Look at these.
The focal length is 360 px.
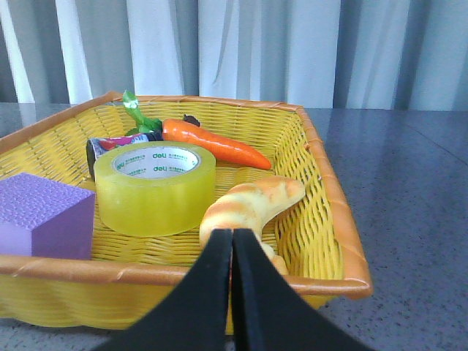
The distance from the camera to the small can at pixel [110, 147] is 15 in.
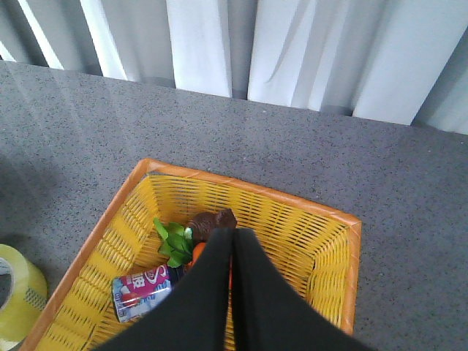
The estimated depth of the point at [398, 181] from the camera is 21 in.
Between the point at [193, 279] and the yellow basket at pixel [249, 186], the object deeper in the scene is the yellow basket at pixel [249, 186].
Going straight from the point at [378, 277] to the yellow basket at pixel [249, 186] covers 8 in.
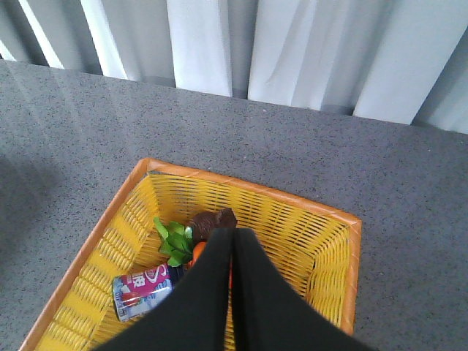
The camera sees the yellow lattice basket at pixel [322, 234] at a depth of 17 in.
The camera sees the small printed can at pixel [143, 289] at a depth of 15 in.
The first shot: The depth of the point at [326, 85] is 29 in.
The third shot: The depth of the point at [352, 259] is 16 in.
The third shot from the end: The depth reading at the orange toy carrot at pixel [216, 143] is 17 in.
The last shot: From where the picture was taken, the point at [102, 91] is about 24 in away.
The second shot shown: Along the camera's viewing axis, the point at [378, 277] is 18 in out.
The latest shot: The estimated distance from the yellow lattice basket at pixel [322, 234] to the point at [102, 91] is 17 in.
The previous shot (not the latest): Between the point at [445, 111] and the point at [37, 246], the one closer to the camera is the point at [37, 246].
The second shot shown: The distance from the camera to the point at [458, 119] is 23 in.
